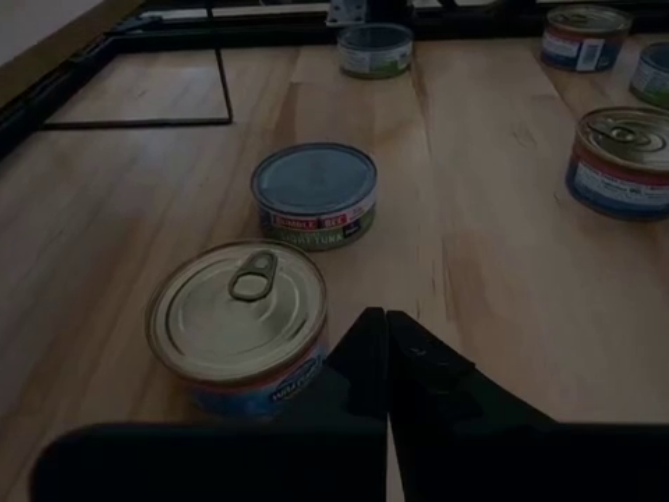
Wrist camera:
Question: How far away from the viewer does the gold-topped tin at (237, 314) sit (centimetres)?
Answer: 21.6 centimetres

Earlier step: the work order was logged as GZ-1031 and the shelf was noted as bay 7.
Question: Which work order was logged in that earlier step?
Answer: The work order was GZ-1031.

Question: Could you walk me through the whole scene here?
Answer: Several short, round cans are spread out over a light wooden surface in dim light. Some have gold-coloured lids and others have blue-grey tops. Dark gripper fingers reach in from the bottom, and black framework runs along the back.

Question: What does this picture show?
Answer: It shows a dark gripper over a wooden surface with several short food cans scattered across it.

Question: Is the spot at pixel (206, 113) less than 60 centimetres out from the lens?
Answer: Yes

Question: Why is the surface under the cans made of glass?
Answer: It isn't glass; it looks like wood.

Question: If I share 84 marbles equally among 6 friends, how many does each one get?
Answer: Each friend gets 14 marbles.

